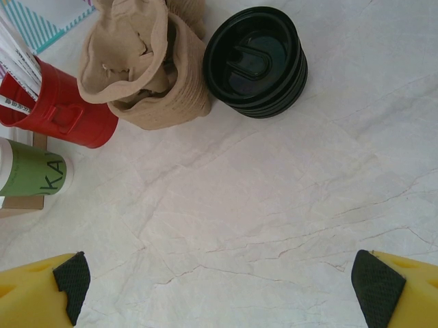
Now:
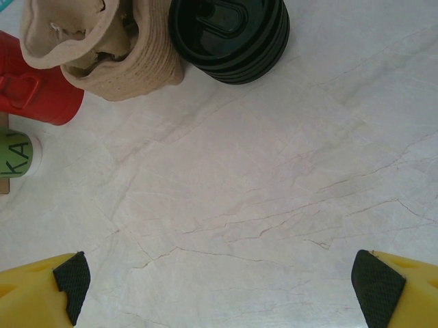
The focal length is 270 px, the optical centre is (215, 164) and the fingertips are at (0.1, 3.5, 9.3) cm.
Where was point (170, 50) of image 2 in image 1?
[202, 89]
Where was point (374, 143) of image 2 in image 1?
[384, 174]
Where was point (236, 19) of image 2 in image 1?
[261, 64]
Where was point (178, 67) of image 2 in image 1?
[207, 102]
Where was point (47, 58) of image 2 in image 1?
[101, 95]
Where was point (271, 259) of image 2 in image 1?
[289, 279]
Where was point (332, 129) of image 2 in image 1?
[346, 161]
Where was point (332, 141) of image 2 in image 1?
[346, 171]
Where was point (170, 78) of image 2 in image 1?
[201, 112]
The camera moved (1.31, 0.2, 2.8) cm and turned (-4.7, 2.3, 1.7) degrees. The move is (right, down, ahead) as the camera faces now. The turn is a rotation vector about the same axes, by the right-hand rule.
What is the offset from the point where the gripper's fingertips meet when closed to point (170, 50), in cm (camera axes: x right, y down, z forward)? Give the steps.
In image 1: (202, 89)
Lens distortion: small
Corrected for the turn = (202, 89) rotated by (4.7, -2.3, -1.7) degrees = (188, 65)
Parallax in x = 188 - 170 = 18 px
Pixels from centre = 188 - 215 = -27 px
Depth = (focal length * move right - pixels from centre * move ahead) / parallax = (270 * 1.31 - (-27) * 2.8) / 18 = (353.7 - (-75.6)) / 18 = 429.3 / 18 = 23.9 cm
Right of the camera = (x - centre x) * depth / focal length = (170 - 215) * 23.9 / 270 = -4.0 cm
Down from the camera = (y - centre y) * depth / focal length = (50 - 164) * 23.9 / 270 = -10.1 cm
Offset = (right, down, depth) - fingertips = (-4.0, -10.1, 23.9) - (0.1, 3.5, 9.3) = (-4.1, -13.6, 14.6) cm
Between the fingers? no
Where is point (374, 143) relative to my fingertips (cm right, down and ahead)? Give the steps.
In image 1: (384, 174)
Lens distortion: small
Corrected for the turn = (384, 174) rotated by (4.7, -2.3, -1.7) degrees = (369, 147)
Parallax in x = 369 - 374 = -5 px, too small to triangulate
Estimated depth ~ 21.1 cm
Right of the camera = (x - centre x) * depth / focal length = (374 - 215) * 21.1 / 270 = 12.4 cm
Down from the camera = (y - centre y) * depth / focal length = (143 - 164) * 21.1 / 270 = -1.6 cm
Offset = (right, down, depth) - fingertips = (12.4, -1.6, 21.1) - (0.1, 3.5, 9.3) = (12.3, -5.1, 11.8) cm
Between the fingers? no
